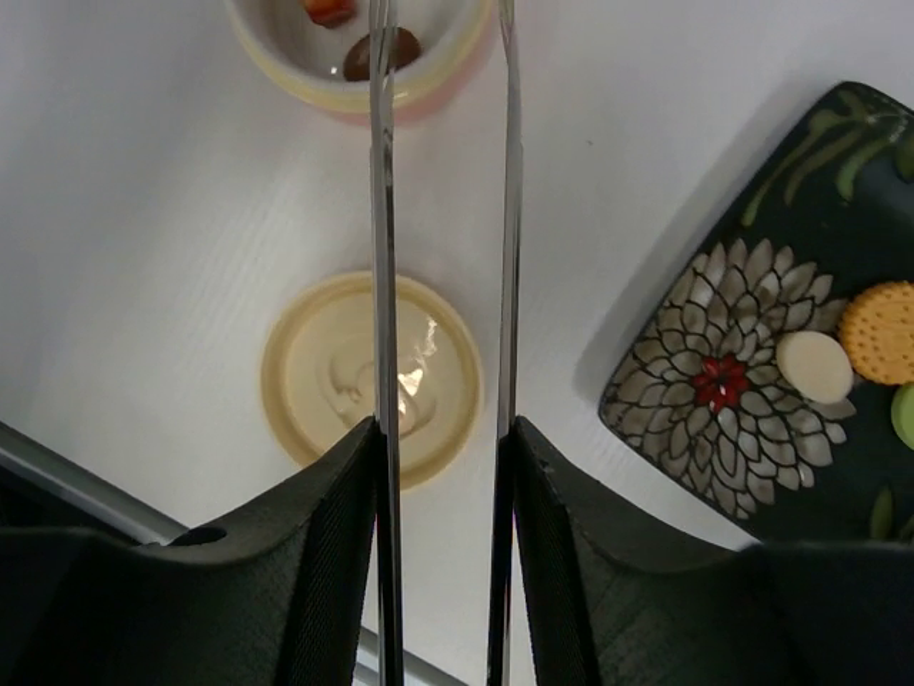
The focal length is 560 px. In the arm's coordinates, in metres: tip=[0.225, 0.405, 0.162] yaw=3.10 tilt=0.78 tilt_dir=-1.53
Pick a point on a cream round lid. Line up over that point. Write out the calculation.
Cream round lid: at (319, 358)
Spot straight below the gripper: (466, 361)
Gap right in the picture ≈ -0.077 m
Gap up in the picture ≈ 0.000 m
Picture right, in the arm's axes = (cos(yaw), sin(yaw)) = (cos(3.10), sin(3.10)) = (-0.999, 0.042)
Picture up, in the arm's axes = (-sin(yaw), cos(yaw)) = (-0.042, -0.999)
Move = gap right * picture right + gap up * picture up = -0.077 * (-0.999, 0.042) + 0.000 * (-0.042, -0.999) = (0.077, -0.003) m
Goal = tip + move = (0.225, 0.405) + (0.077, -0.003) = (0.302, 0.402) m
Distance to move = sqrt(0.077^2 + (-0.003)^2) = 0.077 m
Lined up before the move (within 0.02 m)? 0.077 >= 0.02, so no
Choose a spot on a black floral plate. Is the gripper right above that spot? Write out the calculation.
Black floral plate: at (817, 232)
Spot straight below the gripper: (466, 361)
Gap right in the picture ≈ 0.165 m
Gap up in the picture ≈ 0.066 m
Picture right, in the arm's axes = (cos(yaw), sin(yaw)) = (cos(3.10), sin(3.10)) = (-0.999, 0.042)
Picture up, in the arm's axes = (-sin(yaw), cos(yaw)) = (-0.042, -0.999)
Move = gap right * picture right + gap up * picture up = 0.165 * (-0.999, 0.042) + 0.066 * (-0.042, -0.999) = (-0.168, -0.059) m
Goal = tip + move = (0.225, 0.405) + (-0.168, -0.059) = (0.057, 0.346) m
Distance to move = sqrt((-0.168)^2 + (-0.059)^2) = 0.178 m
Lined up (within 0.02 m)? 0.178 >= 0.02, so no
